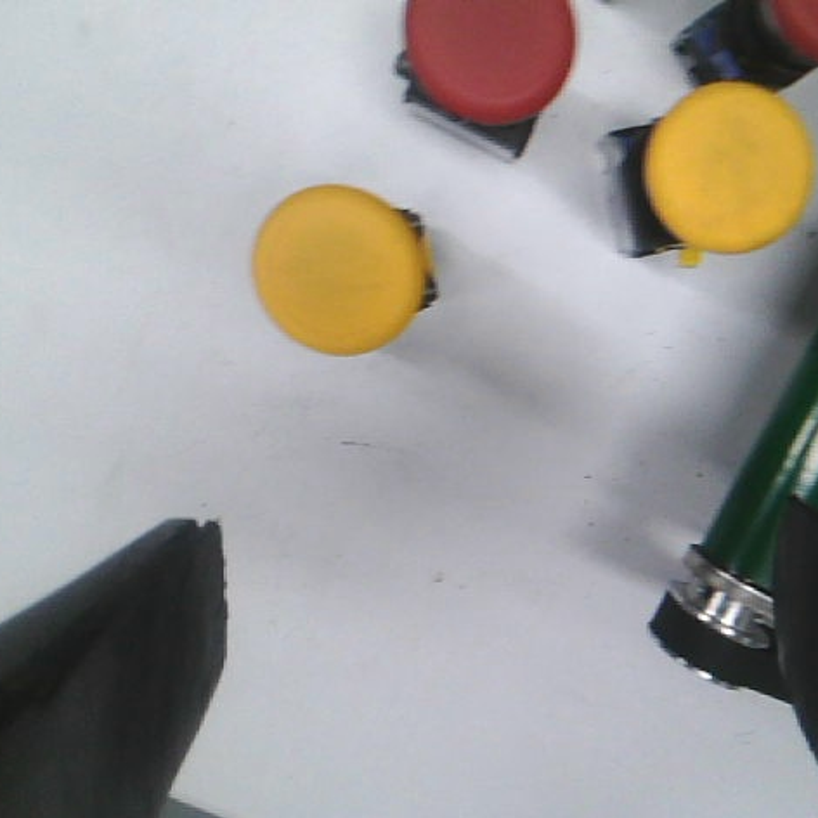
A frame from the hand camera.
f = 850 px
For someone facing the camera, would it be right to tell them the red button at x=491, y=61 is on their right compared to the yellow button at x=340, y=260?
no
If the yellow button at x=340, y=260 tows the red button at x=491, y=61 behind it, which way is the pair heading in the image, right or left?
left
